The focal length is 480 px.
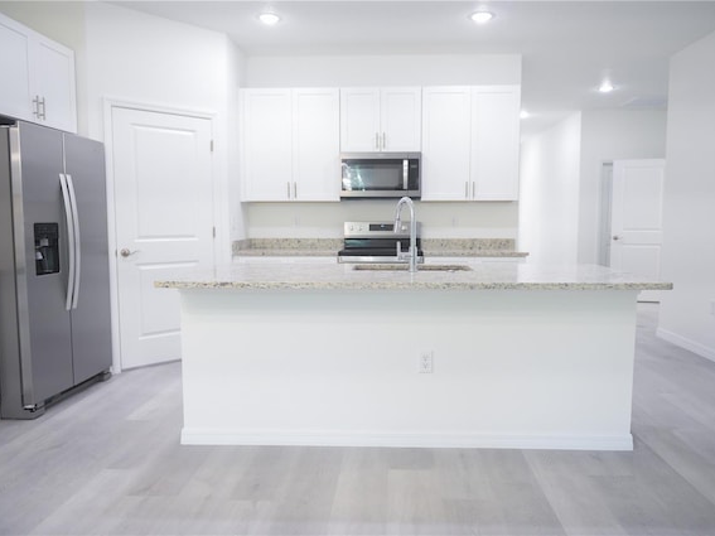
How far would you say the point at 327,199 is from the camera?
174 inches

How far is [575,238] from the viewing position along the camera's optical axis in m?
6.63

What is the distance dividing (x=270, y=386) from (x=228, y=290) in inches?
20.4

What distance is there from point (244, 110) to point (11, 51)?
177 centimetres

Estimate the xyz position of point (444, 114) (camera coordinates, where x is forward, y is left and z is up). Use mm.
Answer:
(4261, -775, 1366)

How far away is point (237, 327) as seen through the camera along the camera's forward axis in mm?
2385

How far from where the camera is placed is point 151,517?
185cm

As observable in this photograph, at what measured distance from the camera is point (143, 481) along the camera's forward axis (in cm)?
211

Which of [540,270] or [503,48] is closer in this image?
[540,270]

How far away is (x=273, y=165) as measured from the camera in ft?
14.4

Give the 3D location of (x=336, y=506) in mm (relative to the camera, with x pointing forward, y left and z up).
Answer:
(1897, 83, -936)

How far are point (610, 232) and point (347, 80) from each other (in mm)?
4161

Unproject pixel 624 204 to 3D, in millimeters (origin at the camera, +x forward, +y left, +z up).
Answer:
(6236, -3514, 828)

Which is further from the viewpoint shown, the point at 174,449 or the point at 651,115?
the point at 651,115

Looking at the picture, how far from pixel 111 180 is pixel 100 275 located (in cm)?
70

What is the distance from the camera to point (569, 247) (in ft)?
22.4

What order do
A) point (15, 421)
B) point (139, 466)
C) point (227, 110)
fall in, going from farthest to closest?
point (227, 110) > point (15, 421) > point (139, 466)

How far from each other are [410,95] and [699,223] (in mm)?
2707

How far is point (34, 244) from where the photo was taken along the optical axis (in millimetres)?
2832

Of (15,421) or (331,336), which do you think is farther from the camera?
(15,421)

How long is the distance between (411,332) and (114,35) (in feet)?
10.2

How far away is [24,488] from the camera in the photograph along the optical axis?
208 cm

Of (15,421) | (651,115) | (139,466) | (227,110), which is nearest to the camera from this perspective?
(139,466)
